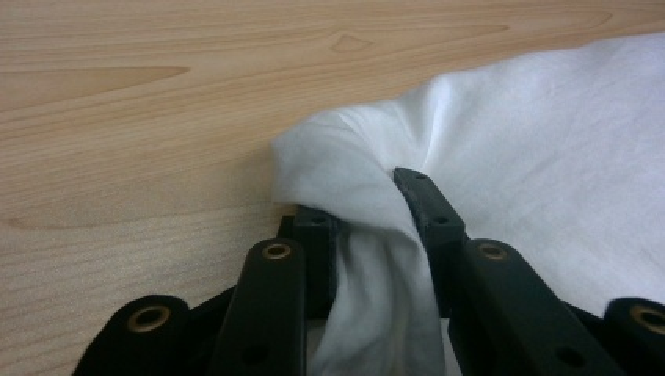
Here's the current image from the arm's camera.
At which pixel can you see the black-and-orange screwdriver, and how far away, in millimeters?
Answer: I can't spot any black-and-orange screwdriver.
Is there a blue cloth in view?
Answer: no
Can you tell how far the spot at (571, 177) is from the camera? (Unit: millimeters) A rough figure will do.
Answer: Estimated at 123 millimetres.
please estimate depth for the spot at (352, 171)
(Unit: millimeters) A rough figure will do.
Answer: Estimated at 92 millimetres.
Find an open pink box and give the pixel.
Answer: I don't see any open pink box in this image.
Is the white cloth at (551, 157) less than 200 millimetres from the camera?
Answer: yes
